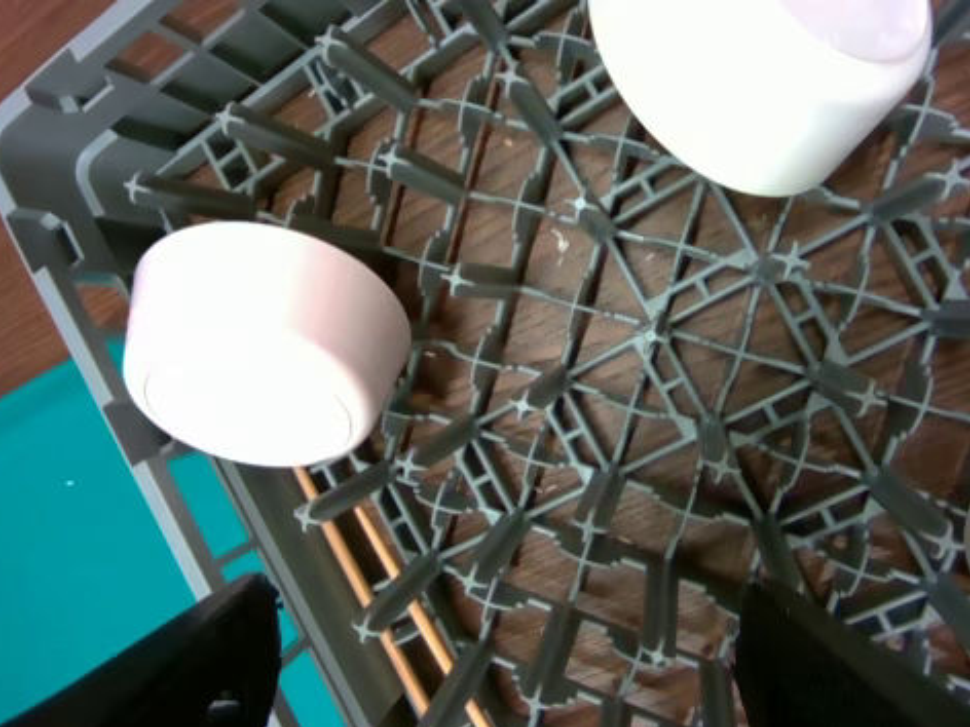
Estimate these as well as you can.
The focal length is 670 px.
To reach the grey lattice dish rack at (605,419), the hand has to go right.
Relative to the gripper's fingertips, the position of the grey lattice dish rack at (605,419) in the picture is higher.
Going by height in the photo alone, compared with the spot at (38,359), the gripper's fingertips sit lower.
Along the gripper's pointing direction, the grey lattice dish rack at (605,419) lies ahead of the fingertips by 0.213 metres.
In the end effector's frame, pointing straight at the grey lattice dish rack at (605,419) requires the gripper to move down.
